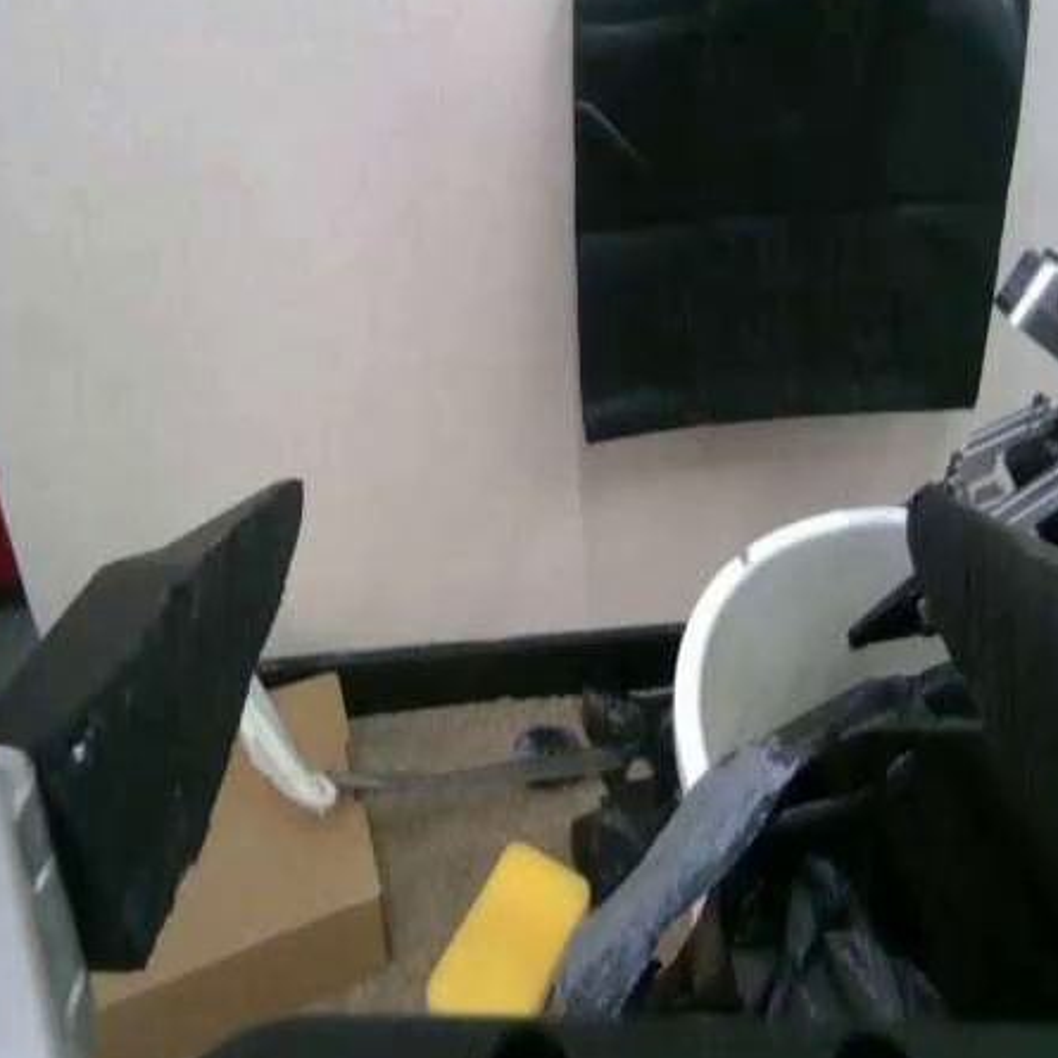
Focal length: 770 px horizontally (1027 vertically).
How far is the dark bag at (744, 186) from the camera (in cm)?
55.2
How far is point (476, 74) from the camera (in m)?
0.515
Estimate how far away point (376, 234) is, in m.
0.547
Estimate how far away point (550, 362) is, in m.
0.595
